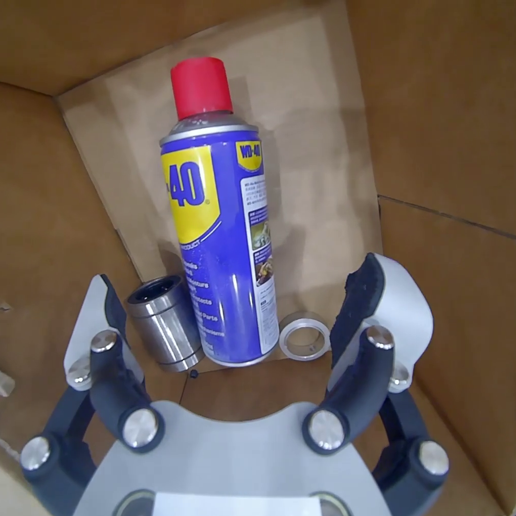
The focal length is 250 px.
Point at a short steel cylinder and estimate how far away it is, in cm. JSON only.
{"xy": [162, 322], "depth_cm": 19.0}
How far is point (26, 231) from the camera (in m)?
0.133
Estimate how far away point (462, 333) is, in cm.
12.7
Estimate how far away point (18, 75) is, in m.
0.132
